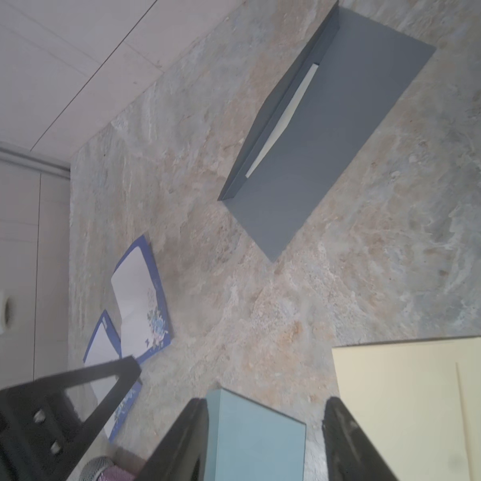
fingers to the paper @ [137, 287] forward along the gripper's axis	31 centimetres
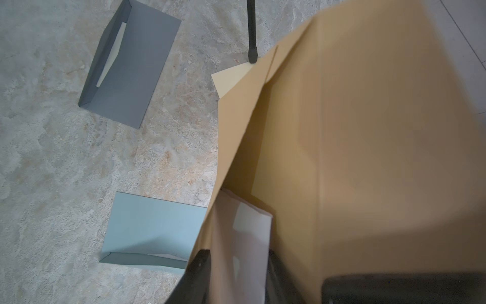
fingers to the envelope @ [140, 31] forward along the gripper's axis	32 centimetres
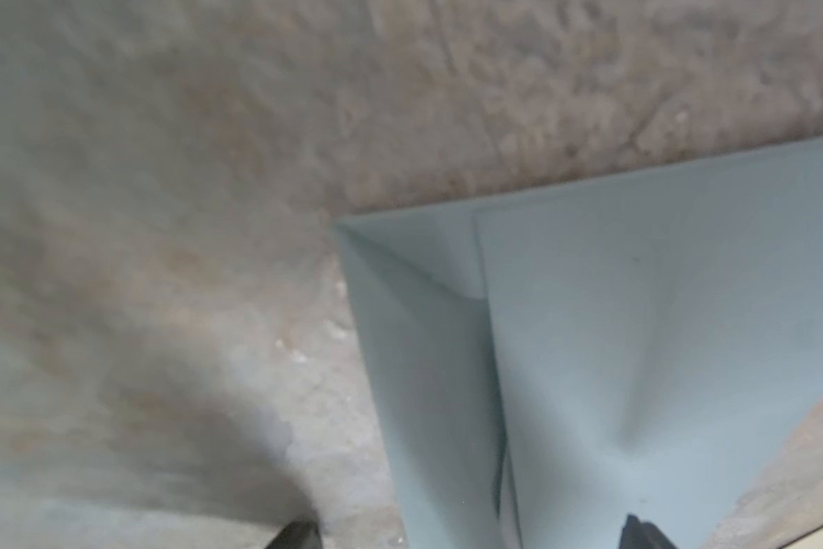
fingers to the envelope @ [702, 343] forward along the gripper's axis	1 centimetre
